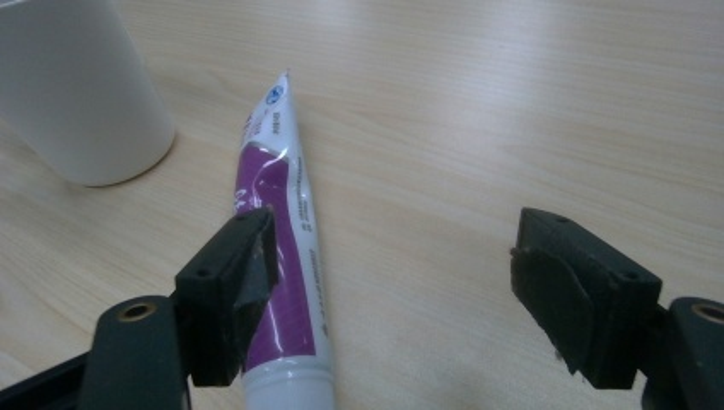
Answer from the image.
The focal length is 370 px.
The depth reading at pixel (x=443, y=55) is 28.1cm.
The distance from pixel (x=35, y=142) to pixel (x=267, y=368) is 17.7cm.
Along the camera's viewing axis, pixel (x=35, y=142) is 18.8cm out.
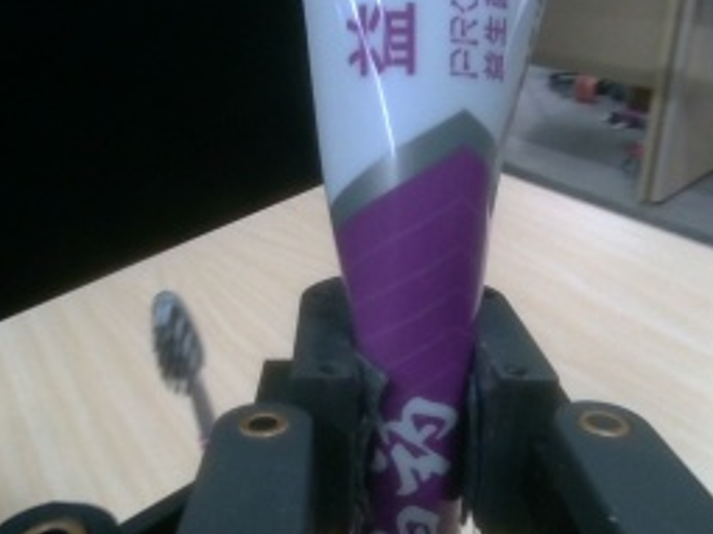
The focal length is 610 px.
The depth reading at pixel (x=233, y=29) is 69.0cm.
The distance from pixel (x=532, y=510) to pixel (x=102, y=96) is 67.1cm.
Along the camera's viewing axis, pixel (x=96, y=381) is 43.1cm out.
